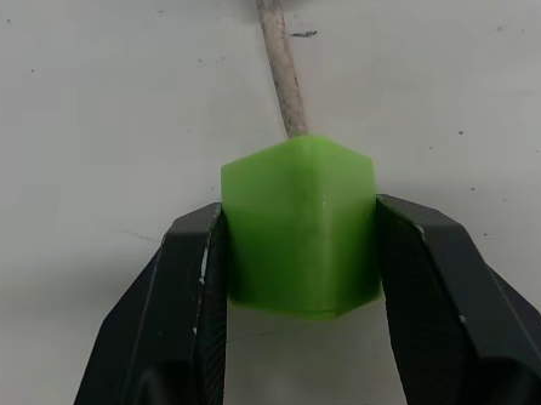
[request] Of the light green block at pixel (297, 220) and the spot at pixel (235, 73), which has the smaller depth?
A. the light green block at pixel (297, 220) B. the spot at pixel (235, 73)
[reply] A.
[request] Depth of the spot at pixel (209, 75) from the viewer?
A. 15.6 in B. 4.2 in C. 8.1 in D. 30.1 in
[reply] B.
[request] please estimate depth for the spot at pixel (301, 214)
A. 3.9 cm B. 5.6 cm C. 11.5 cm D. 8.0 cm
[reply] D.
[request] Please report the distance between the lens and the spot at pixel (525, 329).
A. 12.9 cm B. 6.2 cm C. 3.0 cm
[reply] B.
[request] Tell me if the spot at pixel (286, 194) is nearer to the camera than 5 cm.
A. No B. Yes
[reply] A.
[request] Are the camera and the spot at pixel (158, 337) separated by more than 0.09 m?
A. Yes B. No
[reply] B.
